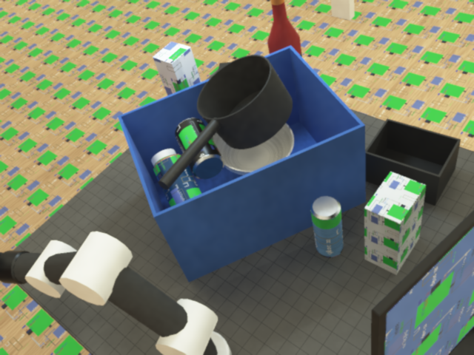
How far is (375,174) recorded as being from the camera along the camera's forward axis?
3.402 feet

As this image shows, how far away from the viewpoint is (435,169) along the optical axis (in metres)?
1.053

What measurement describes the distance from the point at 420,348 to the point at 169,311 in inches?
14.07

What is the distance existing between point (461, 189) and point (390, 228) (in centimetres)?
28.1

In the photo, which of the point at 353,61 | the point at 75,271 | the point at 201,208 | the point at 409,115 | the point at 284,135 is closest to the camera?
the point at 75,271

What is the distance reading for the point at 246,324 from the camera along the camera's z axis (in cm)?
91.0

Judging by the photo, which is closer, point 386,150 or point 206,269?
point 206,269

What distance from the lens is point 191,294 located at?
97.4 cm

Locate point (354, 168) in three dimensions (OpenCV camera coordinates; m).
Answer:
(0.223, -0.018, 0.947)

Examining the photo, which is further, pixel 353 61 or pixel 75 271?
pixel 353 61

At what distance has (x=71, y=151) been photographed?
2626 mm

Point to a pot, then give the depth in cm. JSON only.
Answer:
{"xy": [230, 99], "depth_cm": 107.5}

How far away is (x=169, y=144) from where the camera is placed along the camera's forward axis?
112.6 cm

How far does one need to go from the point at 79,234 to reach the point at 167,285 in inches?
10.74

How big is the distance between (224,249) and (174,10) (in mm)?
2781

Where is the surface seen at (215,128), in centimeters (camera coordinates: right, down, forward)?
(-4.1, -9.2, 92.9)

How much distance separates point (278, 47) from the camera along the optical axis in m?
1.133

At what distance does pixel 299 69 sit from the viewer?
1.071m
